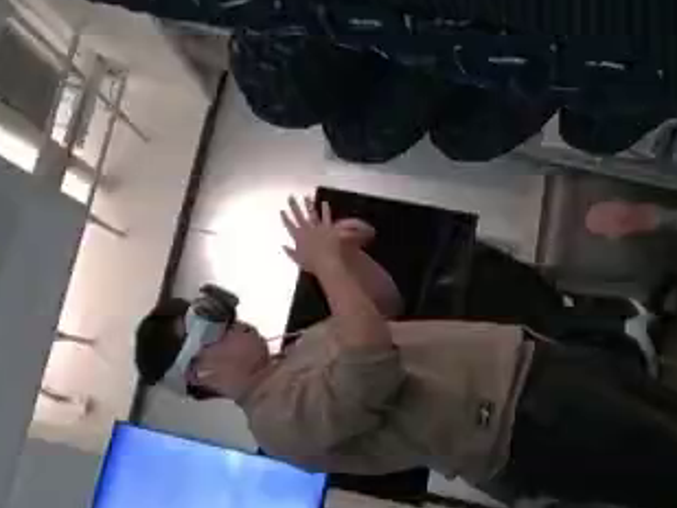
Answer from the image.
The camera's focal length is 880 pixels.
> Distance of the person @ (395,379) from the lens in feet? Answer in a sentence.
The distance from the camera to the person @ (395,379) comes out to 4.7 ft.
> How far off is the person @ (395,379) from the surface at (472,419) in feet? Answer in a sentence.
The distance separating the surface at (472,419) and the person @ (395,379) is roughly 0.5 ft.
> Give me the range from the camera to the surface at (662,491). (in feet) Answer in a sentence.
Along the camera's viewing axis, the surface at (662,491) is 4.5 ft out.
> How far away does the surface at (338,403) sit from the point where this was shot in feet? Answer in a sentence.
The image puts the surface at (338,403) at a depth of 4.7 ft.
> how far is it the surface at (662,491) to the surface at (439,423)
(in feet) Answer in a sentence.
A string stretched from the surface at (662,491) to the surface at (439,423) would measure 1.2 ft.
> What's the range from the camera to the surface at (472,419) in feet? Answer in a sentence.
The estimated depth of the surface at (472,419) from the camera is 4.7 ft.
> I want to know how far the surface at (439,423) is from the camera. (in feet) Answer in a sentence.
From the lens, the surface at (439,423) is about 4.7 ft away.
